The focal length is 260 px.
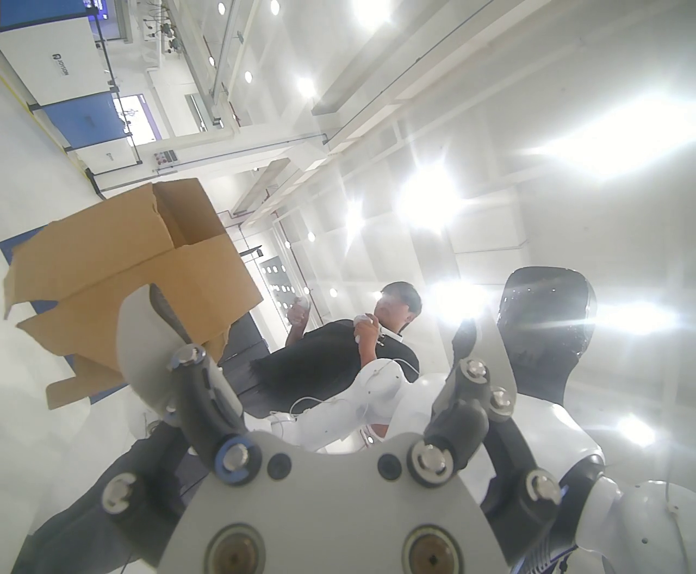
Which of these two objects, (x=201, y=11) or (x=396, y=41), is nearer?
(x=396, y=41)

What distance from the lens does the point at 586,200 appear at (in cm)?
305.5

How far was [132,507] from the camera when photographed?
0.058 m

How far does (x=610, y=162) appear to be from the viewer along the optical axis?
8.899 ft

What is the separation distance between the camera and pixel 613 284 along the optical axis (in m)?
3.145

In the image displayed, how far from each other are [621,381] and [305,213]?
24.378 ft

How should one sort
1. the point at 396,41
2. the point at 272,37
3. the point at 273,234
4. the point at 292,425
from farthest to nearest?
the point at 273,234, the point at 272,37, the point at 396,41, the point at 292,425

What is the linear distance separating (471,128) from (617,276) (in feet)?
9.255

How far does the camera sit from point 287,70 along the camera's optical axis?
4.884m

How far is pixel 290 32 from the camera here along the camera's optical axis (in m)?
4.244

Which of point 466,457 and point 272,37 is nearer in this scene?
point 466,457

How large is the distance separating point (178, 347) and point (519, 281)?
62.4 cm

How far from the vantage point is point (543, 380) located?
45.8cm

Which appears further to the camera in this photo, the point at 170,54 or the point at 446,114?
the point at 170,54

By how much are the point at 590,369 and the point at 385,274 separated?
12.942 ft

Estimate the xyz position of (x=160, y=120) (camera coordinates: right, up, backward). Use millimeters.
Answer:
(-3945, 3656, -5504)

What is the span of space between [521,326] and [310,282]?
7.915 meters

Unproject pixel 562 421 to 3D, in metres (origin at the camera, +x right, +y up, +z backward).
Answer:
(0.339, -0.205, -0.372)

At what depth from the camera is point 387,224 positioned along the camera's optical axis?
5689 millimetres

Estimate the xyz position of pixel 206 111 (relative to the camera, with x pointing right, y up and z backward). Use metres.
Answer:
(-3.021, 4.021, -5.785)

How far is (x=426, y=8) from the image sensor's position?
3.301 meters

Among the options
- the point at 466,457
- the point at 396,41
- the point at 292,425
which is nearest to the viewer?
the point at 466,457

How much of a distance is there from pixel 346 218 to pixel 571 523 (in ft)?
21.610
